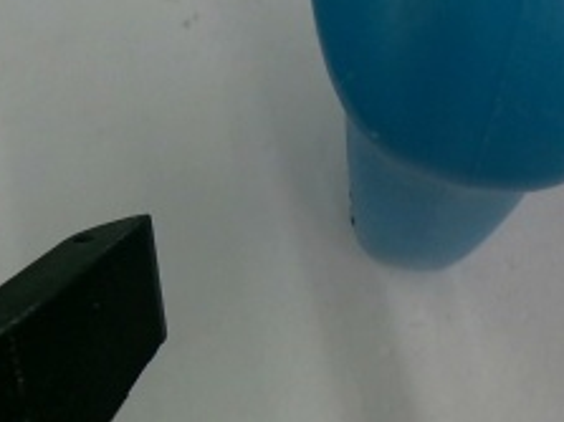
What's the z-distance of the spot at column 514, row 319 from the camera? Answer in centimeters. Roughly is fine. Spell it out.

nineteen centimetres

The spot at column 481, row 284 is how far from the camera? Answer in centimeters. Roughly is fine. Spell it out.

nineteen centimetres

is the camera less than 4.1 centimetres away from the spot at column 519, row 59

no

